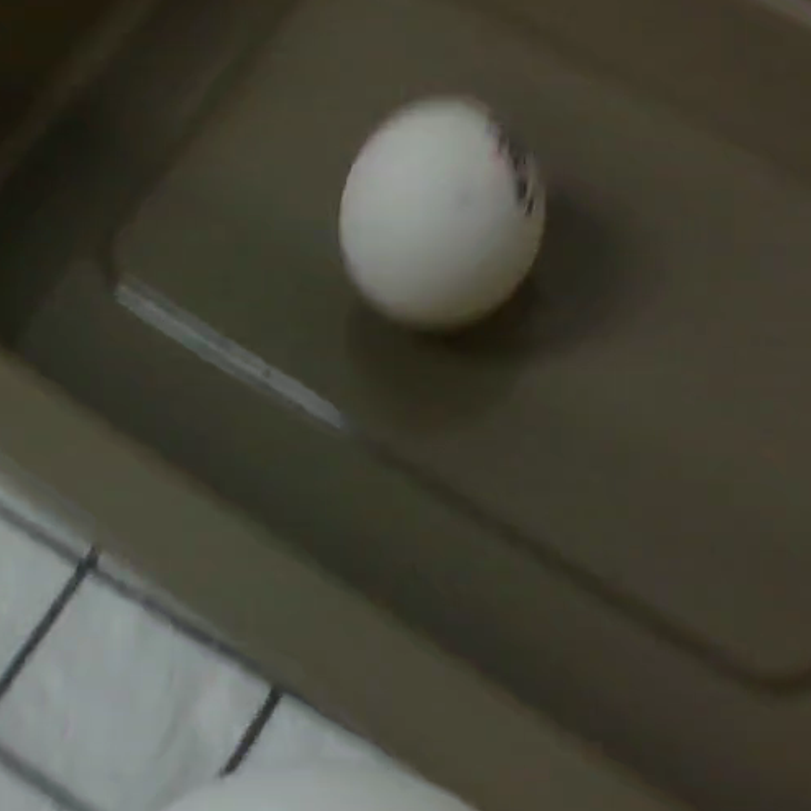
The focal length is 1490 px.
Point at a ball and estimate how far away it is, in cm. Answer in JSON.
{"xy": [442, 210], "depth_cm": 27.7}
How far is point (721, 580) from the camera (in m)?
0.282
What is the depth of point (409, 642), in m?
0.194
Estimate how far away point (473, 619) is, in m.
0.285
